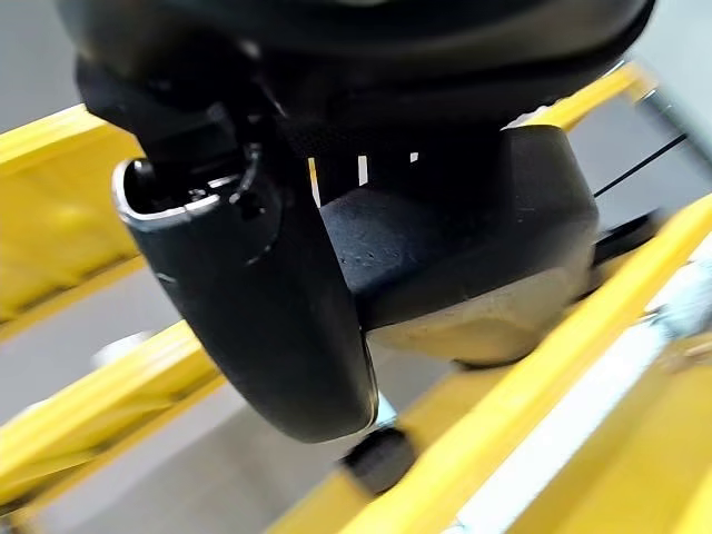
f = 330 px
Tell me the distance between the camera and point (83, 77). Maybe 53 mm.
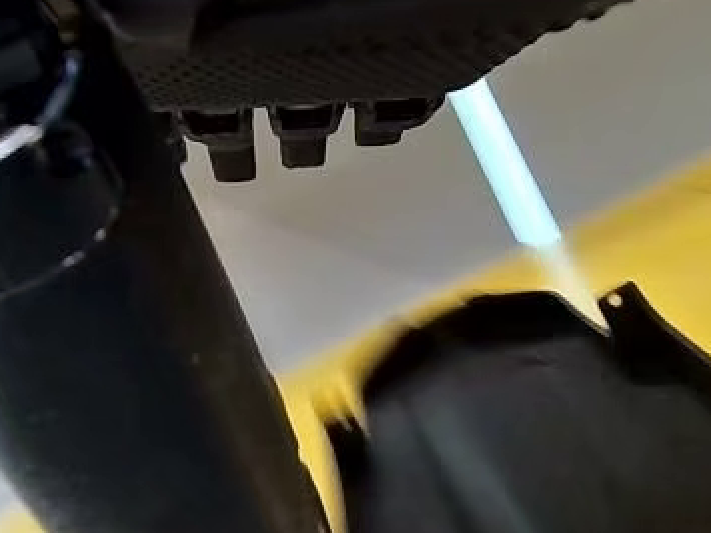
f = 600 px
Tell me the distance between the camera and point (250, 82). Maybe 71 mm.
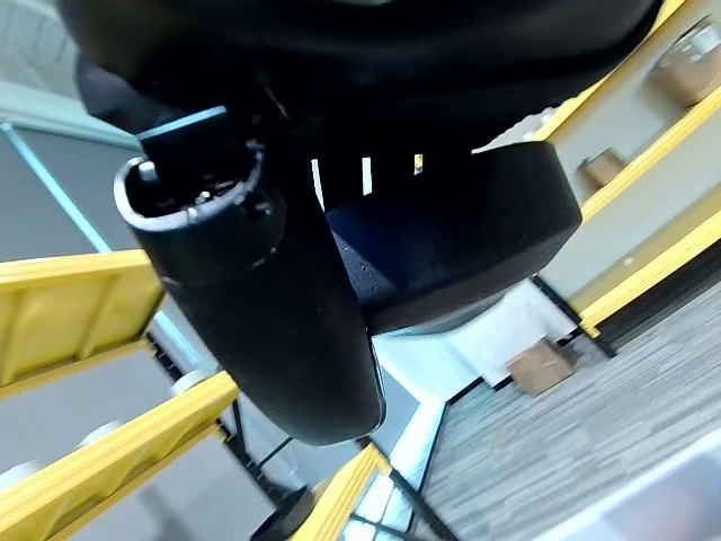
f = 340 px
Tell me the distance between the camera and point (404, 269). Maybe 86 mm.
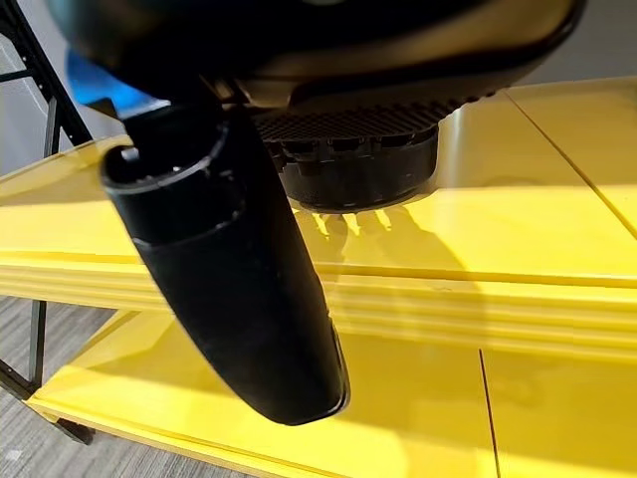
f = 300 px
Tell me the distance between the camera and point (416, 192). Maybe 182 mm.
